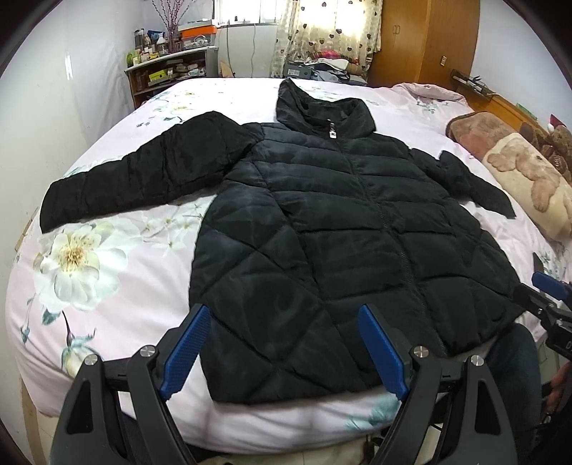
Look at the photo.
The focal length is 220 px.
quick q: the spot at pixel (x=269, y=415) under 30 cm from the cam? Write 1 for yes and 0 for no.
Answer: 1
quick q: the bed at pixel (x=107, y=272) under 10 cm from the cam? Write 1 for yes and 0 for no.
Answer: 0
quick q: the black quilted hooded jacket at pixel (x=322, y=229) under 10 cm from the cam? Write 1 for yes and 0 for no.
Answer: 0
